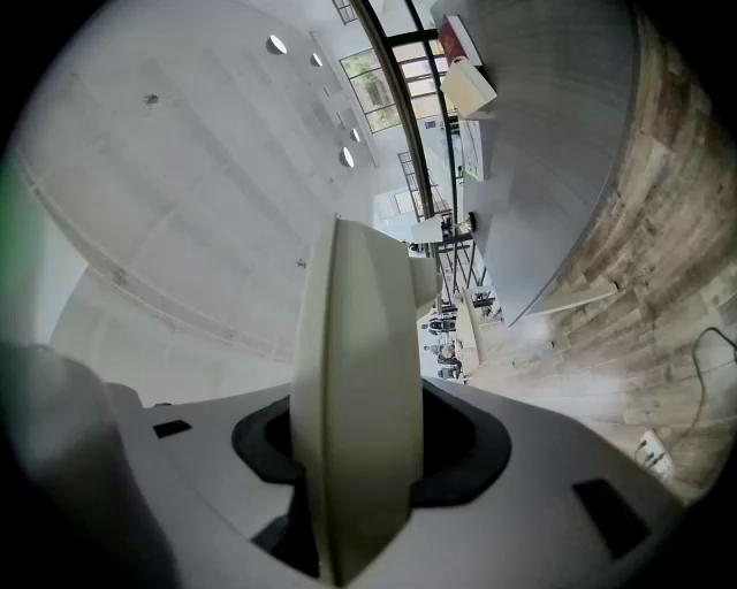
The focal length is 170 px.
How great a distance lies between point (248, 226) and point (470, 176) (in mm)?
3289

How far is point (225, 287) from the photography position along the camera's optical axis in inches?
81.43

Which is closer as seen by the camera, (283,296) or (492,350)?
(492,350)

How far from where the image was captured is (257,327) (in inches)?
96.49

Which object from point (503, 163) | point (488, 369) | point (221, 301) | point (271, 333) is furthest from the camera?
point (271, 333)

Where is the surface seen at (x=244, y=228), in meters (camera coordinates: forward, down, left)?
(2.498, -1.139, 2.149)

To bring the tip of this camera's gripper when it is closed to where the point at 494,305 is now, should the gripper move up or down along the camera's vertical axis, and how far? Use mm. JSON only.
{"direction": "down", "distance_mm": 116}

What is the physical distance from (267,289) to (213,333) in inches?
50.24

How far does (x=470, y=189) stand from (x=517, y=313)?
2.324ft

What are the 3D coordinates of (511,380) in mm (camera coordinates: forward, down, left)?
(2133, 1347, -2225)

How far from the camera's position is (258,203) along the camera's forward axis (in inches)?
110.06

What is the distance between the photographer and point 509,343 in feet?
7.573

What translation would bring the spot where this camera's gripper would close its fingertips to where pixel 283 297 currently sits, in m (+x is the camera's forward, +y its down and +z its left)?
(3.024, -0.003, 1.647)

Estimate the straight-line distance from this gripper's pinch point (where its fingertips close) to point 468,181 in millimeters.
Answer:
1130

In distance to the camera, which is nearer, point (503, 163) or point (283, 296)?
point (503, 163)

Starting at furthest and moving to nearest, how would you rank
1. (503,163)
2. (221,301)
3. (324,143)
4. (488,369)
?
(324,143)
(488,369)
(221,301)
(503,163)

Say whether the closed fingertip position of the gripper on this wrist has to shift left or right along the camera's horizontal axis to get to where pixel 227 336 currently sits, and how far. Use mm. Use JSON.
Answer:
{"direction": "left", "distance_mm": 1825}

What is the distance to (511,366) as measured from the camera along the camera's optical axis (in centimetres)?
215.5

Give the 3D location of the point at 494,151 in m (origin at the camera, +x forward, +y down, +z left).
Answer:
(0.443, -0.522, -0.451)

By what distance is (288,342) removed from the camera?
2.979m

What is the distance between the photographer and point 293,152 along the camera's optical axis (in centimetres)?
356.7

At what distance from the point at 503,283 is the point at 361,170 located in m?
7.426

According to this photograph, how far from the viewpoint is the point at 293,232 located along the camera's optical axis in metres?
3.657

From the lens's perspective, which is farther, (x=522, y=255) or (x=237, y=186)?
(x=237, y=186)

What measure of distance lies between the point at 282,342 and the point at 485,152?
3393 millimetres

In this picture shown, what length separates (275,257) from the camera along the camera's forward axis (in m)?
3.123

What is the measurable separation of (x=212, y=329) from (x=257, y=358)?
0.768m
